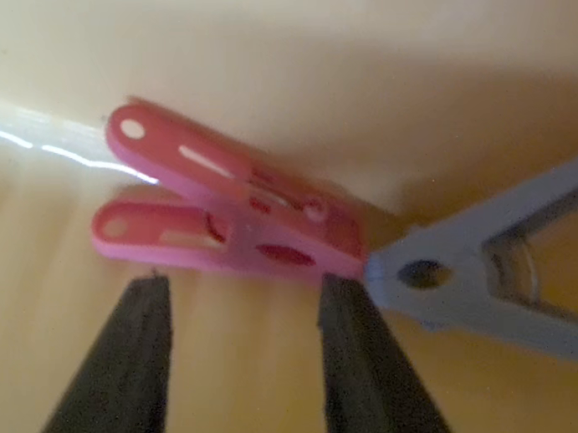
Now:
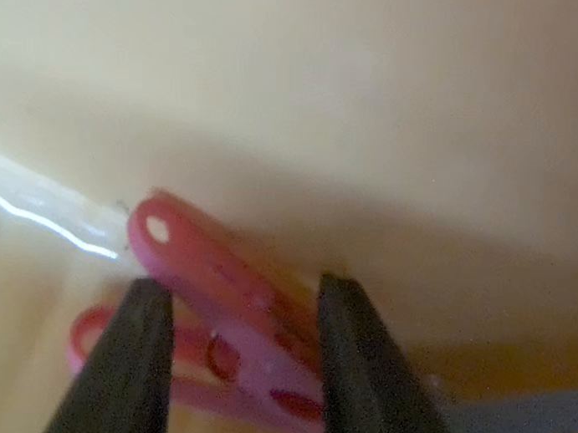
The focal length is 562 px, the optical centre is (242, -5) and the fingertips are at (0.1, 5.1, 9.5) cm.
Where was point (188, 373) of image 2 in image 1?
[192, 241]
